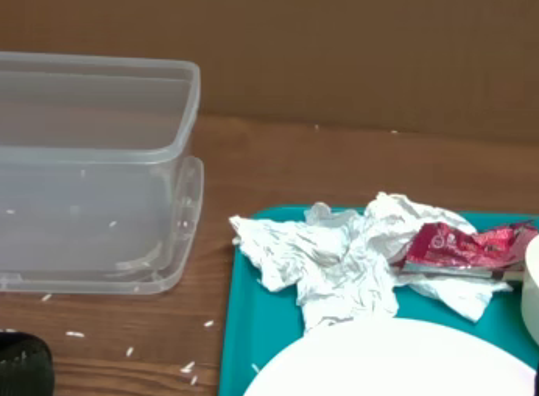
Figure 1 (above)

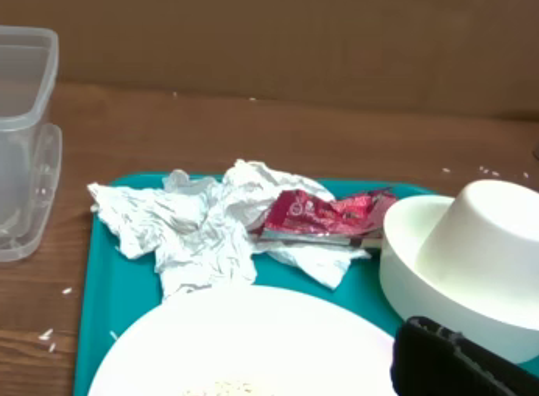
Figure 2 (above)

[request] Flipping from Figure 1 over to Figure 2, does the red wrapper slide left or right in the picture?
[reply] left
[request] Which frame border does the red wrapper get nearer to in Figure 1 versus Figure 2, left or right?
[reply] right
